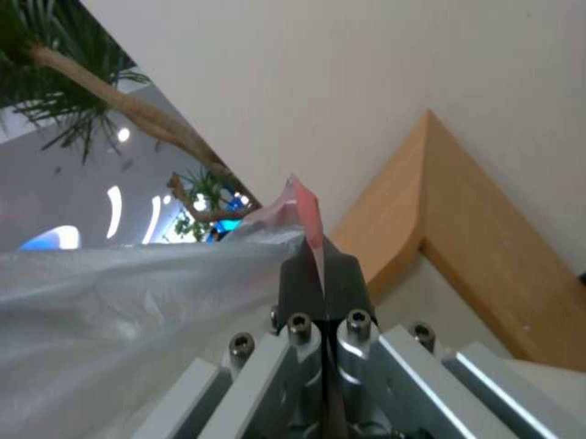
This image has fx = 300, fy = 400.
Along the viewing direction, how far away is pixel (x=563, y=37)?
0.484 m

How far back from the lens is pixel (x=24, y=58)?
1.131 m

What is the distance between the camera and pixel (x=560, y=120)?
0.526 m

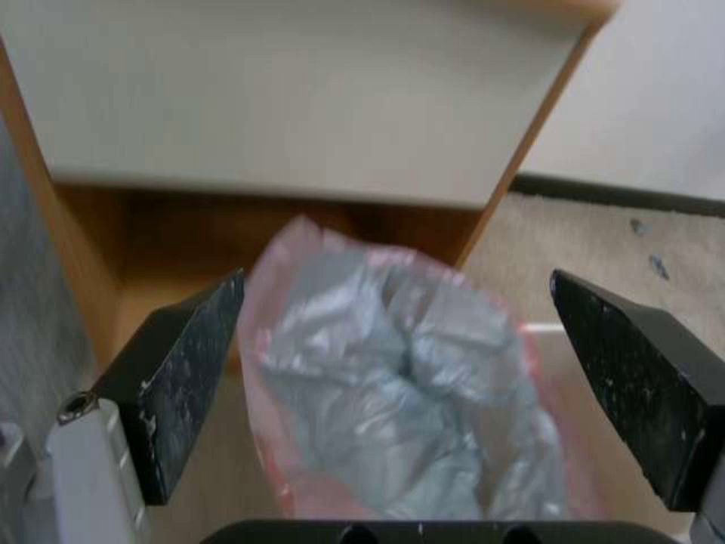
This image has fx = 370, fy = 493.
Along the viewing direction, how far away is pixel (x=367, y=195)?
0.330 m

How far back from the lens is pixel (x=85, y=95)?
0.217 m

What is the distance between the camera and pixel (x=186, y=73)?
0.224 m

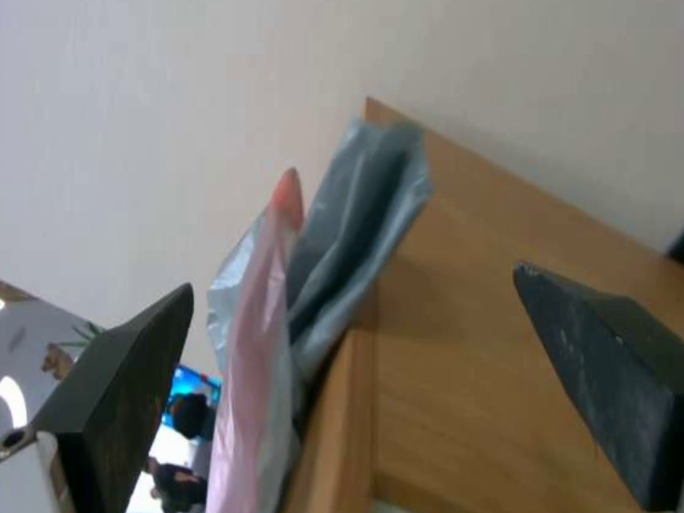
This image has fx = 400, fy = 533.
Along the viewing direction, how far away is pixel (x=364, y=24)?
0.433 m

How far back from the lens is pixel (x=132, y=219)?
0.547 m

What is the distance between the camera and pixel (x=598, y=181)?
0.494 m

